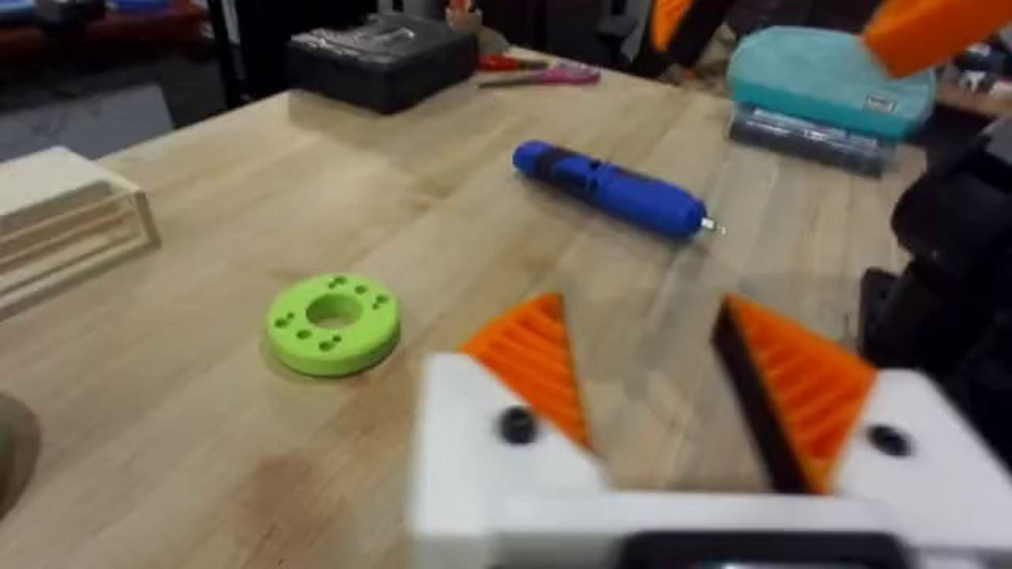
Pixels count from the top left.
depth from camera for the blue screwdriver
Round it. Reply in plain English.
Looking through the camera, the blue screwdriver is about 0.55 m away.
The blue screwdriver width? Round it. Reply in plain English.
The breadth of the blue screwdriver is about 0.05 m.
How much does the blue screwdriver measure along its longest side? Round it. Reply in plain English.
Taking its longest dimension, the blue screwdriver measures about 0.22 m.
